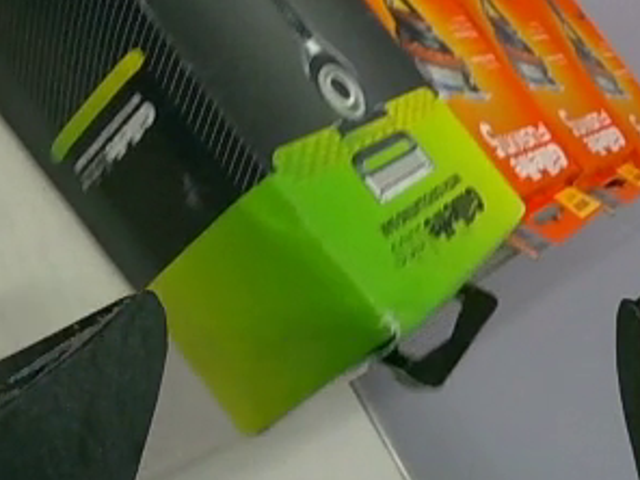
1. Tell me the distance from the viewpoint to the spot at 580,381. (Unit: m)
About 0.718 m.
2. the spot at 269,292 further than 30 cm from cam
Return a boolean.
false
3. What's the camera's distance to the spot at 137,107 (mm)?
195 mm from the camera.
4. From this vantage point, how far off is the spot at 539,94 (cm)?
I'd estimate 41.9 cm.
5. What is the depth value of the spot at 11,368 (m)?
Roughly 0.110 m from the viewpoint.
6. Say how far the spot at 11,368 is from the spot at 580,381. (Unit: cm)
Around 67.0 cm.
